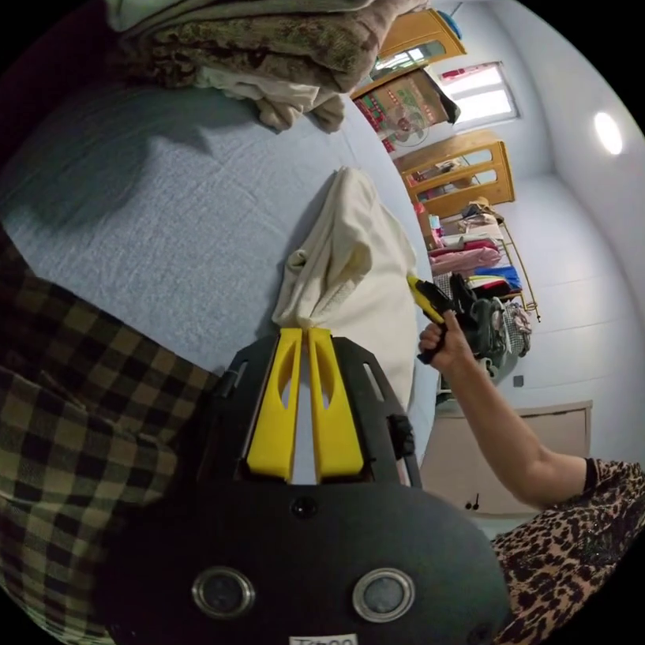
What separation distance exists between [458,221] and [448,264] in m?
0.909

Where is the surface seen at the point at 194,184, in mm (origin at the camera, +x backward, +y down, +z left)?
(-144, -116, 102)

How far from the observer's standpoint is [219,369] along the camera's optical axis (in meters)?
0.146

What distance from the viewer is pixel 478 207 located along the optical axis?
2376 millimetres

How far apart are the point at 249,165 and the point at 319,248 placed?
118 millimetres

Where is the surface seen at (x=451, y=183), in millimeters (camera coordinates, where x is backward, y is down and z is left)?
(-2995, -2320, -2188)

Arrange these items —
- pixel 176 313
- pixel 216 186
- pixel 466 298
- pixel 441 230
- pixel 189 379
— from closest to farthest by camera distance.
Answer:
pixel 189 379 < pixel 176 313 < pixel 216 186 < pixel 466 298 < pixel 441 230

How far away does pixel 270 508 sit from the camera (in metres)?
0.042

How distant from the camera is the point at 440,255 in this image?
8.010 ft

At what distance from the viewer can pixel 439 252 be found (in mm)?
2431

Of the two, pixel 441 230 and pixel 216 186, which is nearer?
pixel 216 186

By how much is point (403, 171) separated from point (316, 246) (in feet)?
12.275

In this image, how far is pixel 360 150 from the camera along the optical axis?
501 mm

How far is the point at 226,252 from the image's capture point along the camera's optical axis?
164mm

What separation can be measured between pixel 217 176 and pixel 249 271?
3.78 inches

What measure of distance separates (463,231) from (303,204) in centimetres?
308.3

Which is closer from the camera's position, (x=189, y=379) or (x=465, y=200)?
(x=189, y=379)

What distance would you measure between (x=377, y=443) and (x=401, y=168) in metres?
3.968

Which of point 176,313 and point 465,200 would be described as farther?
point 465,200

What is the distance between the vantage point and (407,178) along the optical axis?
9.639 ft

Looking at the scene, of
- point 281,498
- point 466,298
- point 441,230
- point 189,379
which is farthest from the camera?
point 441,230

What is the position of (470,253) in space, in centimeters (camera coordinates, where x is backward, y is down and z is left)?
(-216.2, -79.2, -168.6)

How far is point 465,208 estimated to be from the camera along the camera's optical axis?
255.2 cm
